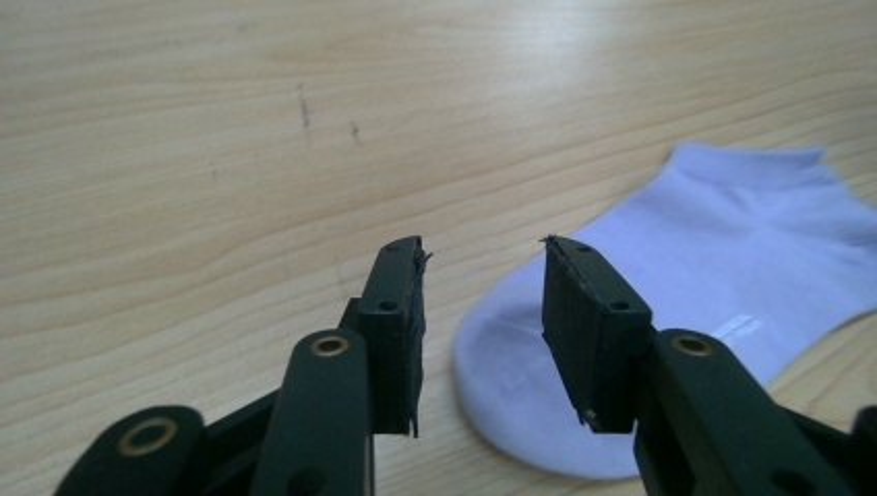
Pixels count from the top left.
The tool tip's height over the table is 5.3 centimetres.
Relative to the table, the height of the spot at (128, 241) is 0.0 centimetres.
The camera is 15.5 centimetres above the table.
